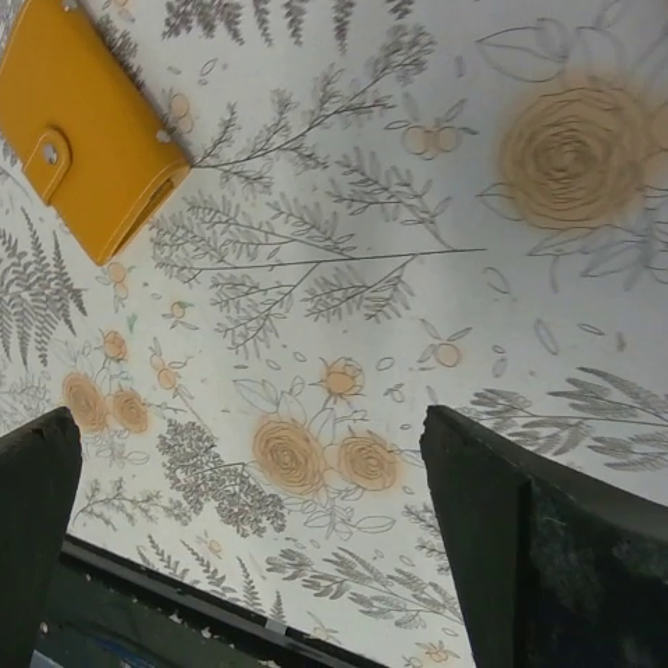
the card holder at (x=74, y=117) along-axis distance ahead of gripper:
16.6 cm
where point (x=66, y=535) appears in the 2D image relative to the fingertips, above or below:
below
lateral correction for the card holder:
left
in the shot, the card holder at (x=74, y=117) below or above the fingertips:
above
